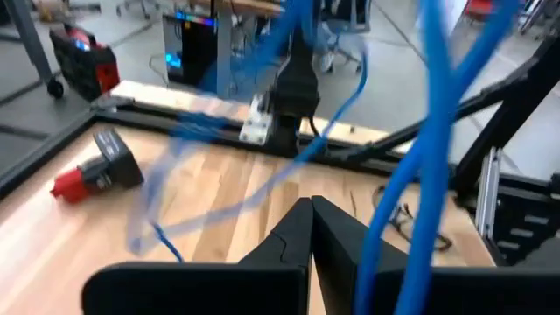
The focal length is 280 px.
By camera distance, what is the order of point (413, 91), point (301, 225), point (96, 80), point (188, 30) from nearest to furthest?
point (301, 225)
point (96, 80)
point (188, 30)
point (413, 91)

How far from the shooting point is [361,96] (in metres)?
2.72

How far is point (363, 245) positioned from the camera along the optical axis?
0.217ft

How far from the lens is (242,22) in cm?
200.6

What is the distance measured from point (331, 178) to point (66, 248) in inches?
16.30

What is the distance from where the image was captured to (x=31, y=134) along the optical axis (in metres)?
1.62

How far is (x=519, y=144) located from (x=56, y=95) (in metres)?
3.64

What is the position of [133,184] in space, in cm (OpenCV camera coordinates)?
(-22.8, 3.7, 43.3)

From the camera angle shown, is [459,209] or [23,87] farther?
[23,87]

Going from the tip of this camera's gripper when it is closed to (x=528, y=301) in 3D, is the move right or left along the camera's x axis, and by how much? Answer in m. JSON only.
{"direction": "right", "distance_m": 0.021}

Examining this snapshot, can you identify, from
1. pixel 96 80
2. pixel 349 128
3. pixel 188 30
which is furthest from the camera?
pixel 188 30

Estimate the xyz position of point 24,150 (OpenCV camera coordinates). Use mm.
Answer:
(-1380, -47, 1506)

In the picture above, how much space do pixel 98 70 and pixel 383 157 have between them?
72.90 inches

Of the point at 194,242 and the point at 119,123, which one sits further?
the point at 119,123

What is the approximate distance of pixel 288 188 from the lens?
495 millimetres

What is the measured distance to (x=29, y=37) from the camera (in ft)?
5.46

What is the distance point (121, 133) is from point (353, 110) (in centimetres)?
218.8

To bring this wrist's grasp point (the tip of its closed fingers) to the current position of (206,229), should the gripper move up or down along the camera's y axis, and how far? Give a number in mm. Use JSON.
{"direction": "down", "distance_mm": 81}

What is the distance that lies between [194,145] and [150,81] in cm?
206.9

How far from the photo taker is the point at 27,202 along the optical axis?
15.33 inches

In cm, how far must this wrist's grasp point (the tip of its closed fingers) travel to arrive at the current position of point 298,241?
4.1

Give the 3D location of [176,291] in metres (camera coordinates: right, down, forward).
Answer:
(-0.013, 0.017, 0.036)

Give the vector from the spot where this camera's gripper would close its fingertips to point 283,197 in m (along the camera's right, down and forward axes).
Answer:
(-0.007, 0.044, 0.369)

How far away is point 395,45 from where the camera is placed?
4.25 metres

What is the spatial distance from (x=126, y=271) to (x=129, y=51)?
10.467 ft

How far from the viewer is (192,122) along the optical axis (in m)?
0.58
